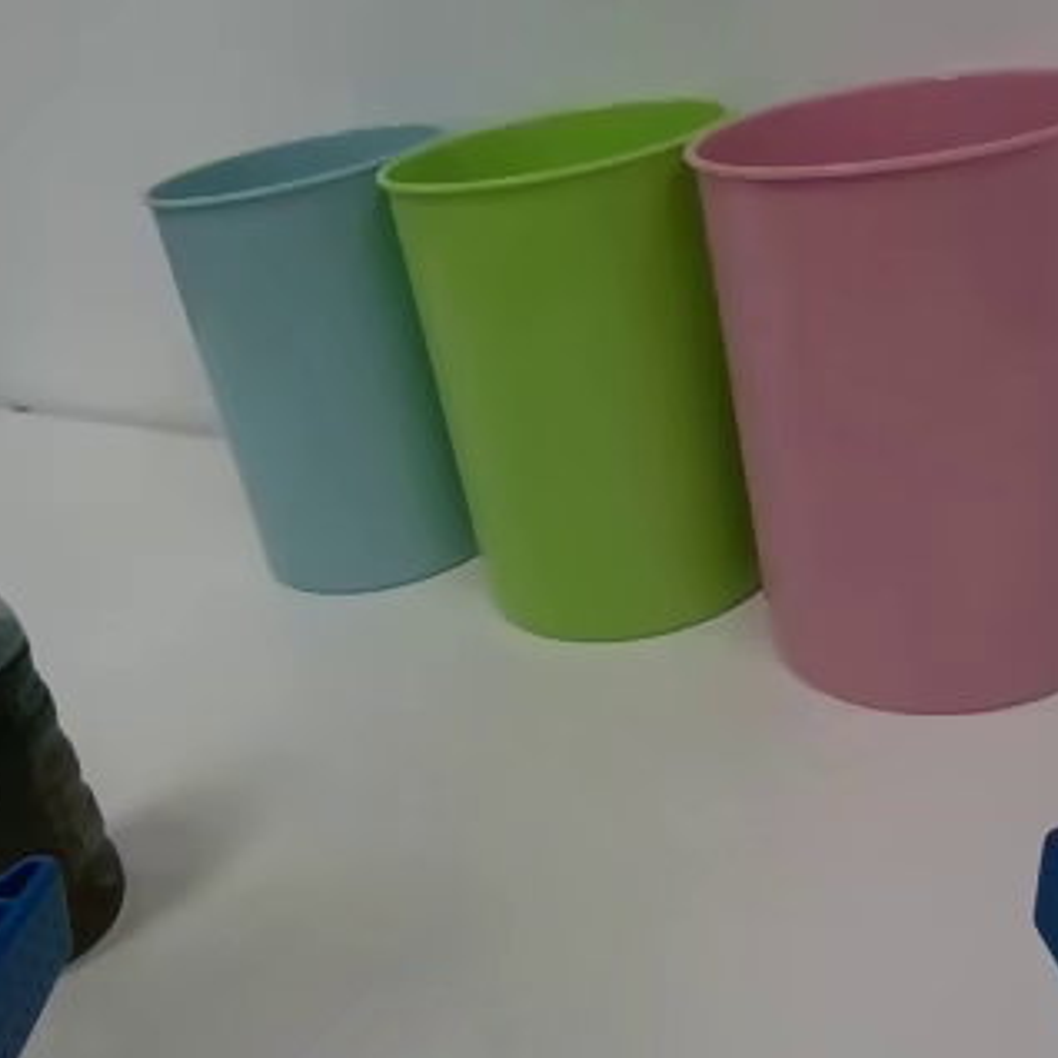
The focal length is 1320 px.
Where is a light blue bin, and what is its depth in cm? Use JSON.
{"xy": [324, 354], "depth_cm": 65.9}
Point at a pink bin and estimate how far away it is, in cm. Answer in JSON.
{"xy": [933, 384], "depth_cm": 46.3}
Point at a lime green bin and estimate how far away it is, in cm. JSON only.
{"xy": [590, 367], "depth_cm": 56.2}
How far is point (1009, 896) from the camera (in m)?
0.428
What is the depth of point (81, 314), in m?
1.043
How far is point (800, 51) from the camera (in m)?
0.598
